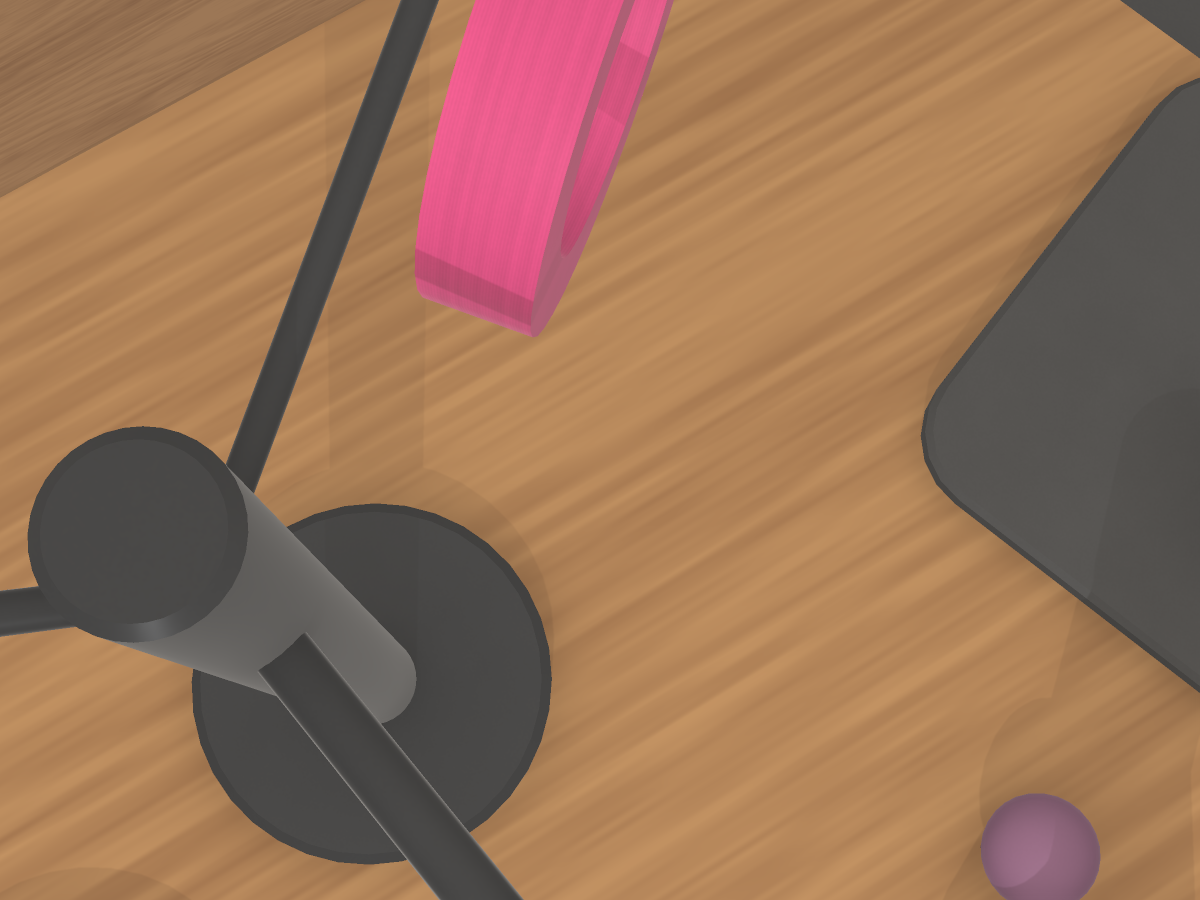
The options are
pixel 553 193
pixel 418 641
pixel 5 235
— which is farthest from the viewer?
pixel 5 235

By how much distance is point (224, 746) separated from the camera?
0.484 m

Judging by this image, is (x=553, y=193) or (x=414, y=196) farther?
(x=414, y=196)

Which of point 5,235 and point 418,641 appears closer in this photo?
point 418,641

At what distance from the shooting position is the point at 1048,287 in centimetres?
52.4

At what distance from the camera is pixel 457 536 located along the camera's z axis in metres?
0.498

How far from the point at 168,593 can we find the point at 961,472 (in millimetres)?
353

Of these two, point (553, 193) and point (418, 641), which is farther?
point (418, 641)

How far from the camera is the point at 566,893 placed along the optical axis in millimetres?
493

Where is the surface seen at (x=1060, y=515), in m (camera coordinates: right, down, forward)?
(0.139, 0.020, 0.510)

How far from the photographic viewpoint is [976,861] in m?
0.499

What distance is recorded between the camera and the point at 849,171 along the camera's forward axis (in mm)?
539

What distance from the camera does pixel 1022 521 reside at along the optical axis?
50.9 cm

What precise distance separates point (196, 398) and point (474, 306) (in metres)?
0.209

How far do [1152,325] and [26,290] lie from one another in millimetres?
348

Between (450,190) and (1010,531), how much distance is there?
0.265 meters

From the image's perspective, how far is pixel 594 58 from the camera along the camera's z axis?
0.948ft

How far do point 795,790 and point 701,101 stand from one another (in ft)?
0.716

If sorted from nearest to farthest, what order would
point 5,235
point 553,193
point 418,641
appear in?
point 553,193, point 418,641, point 5,235

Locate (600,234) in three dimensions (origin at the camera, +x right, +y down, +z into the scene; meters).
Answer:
(0.000, -0.068, 0.532)

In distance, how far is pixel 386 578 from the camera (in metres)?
0.495

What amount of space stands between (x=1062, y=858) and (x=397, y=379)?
239 mm

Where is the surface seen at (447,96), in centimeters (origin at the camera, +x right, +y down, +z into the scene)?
(-2.7, -6.2, 29.4)
